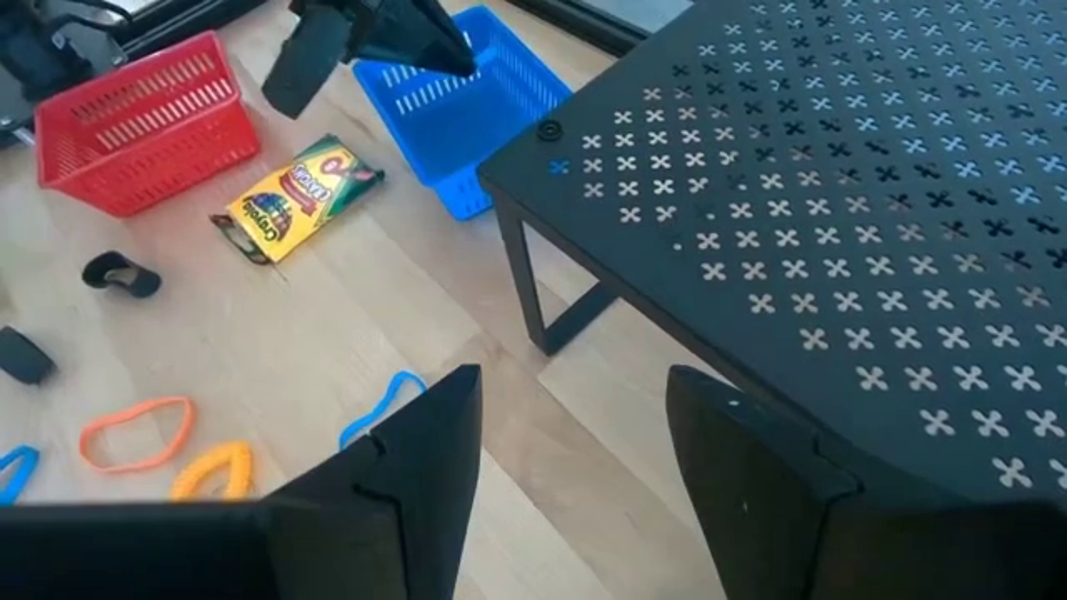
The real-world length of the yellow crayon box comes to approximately 110 mm.
